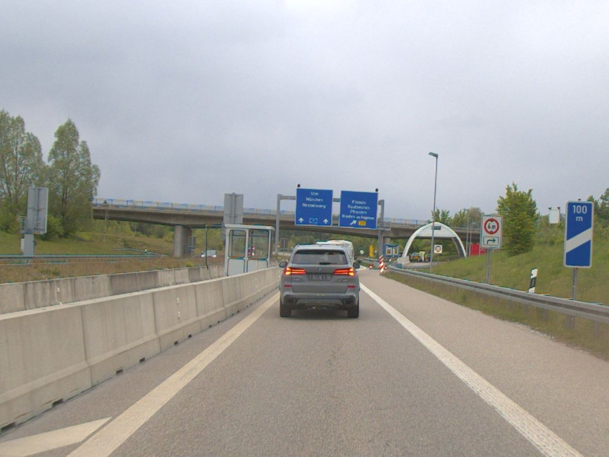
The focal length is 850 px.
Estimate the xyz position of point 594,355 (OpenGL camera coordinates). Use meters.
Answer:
(4.62, -1.94, -13.29)

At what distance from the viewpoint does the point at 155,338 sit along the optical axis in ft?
42.1

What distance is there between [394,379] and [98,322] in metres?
3.65

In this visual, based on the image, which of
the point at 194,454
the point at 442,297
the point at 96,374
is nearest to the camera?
the point at 194,454

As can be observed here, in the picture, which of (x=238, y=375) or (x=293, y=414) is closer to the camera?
(x=293, y=414)

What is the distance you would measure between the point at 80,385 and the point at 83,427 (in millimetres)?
1769

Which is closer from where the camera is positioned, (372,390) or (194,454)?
(194,454)

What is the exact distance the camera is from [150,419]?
800 centimetres

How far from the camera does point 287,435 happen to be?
23.6 feet

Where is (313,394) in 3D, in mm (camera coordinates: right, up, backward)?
(106, -1738, -9302)

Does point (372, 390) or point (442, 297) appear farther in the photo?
point (442, 297)

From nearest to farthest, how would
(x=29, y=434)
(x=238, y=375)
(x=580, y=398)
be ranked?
(x=29, y=434) < (x=580, y=398) < (x=238, y=375)

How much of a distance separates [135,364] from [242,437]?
4.69m

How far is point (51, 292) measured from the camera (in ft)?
63.7

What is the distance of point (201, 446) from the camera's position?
6.77 meters

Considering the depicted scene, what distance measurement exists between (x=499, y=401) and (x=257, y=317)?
40.3 feet

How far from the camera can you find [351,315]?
2088 cm

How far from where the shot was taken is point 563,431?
7466 millimetres

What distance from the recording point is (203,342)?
14.8 metres

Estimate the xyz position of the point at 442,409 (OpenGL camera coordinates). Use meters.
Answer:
(1.38, -1.73, -8.40)

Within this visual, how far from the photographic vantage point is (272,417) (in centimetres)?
802

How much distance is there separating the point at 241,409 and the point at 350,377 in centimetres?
253

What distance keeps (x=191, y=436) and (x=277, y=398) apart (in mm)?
2073
